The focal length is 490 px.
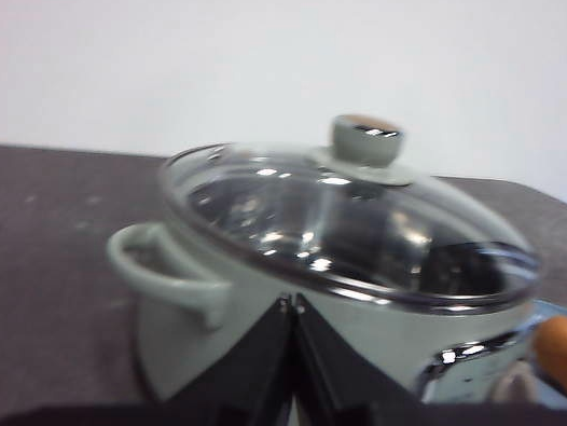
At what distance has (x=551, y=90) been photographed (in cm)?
107.4

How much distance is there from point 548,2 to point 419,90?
321 mm

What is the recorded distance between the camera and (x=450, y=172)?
42.46 inches

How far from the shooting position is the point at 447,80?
38.20 inches

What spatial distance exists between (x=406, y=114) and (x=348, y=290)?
816 millimetres

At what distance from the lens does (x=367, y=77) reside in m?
0.90

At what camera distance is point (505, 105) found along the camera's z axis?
104.8 centimetres

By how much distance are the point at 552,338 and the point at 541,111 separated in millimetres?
838

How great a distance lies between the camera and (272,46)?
812 mm

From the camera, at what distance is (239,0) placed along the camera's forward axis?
761mm

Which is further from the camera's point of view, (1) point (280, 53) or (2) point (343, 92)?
(2) point (343, 92)

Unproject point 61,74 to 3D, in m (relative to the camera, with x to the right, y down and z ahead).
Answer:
(-0.318, -0.199, 0.712)

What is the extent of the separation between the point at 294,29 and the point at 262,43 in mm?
61

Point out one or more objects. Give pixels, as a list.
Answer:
- steamer (261,307)

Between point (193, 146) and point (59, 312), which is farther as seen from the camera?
point (193, 146)

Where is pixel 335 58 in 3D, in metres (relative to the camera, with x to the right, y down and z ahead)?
(0.092, -0.273, 0.863)

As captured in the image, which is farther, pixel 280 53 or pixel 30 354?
pixel 280 53

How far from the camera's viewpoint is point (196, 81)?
0.79 metres
